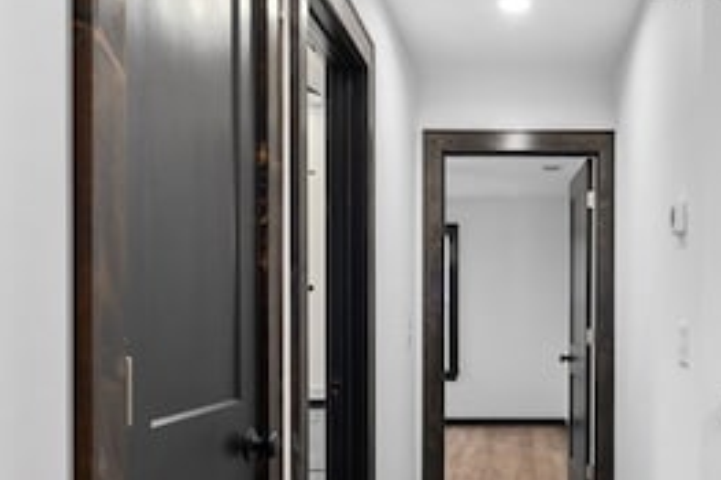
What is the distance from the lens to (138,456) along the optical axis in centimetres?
146

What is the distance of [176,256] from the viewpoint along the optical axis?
1630 mm

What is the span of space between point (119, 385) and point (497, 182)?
26.8 ft

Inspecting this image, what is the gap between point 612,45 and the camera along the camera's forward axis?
4.47 metres

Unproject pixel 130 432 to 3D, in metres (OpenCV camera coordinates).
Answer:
(-0.31, 0.27, 1.42)

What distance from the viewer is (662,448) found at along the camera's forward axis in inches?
130

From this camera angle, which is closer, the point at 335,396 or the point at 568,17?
the point at 335,396

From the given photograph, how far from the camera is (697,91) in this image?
2.64 meters

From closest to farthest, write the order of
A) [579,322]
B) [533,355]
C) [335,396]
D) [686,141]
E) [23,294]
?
[23,294], [686,141], [335,396], [579,322], [533,355]

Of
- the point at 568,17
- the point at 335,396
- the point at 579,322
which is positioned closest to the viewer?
the point at 335,396

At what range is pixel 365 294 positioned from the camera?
11.4 feet

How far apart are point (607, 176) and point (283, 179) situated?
9.59 feet

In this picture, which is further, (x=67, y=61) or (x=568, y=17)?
(x=568, y=17)

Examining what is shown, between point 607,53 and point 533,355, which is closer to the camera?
point 607,53

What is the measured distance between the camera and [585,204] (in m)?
5.33

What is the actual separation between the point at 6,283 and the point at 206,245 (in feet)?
2.21

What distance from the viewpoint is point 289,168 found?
2.46 meters

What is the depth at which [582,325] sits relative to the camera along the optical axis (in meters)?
5.52

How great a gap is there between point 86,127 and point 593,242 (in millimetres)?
4087

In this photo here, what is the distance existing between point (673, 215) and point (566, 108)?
1.98 m

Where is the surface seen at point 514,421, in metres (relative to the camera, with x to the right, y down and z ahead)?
(1.58, 1.85, 9.97)

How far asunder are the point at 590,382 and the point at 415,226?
1.27m

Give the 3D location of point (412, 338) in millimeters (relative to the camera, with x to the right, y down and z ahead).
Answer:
(260, 477, 4780)
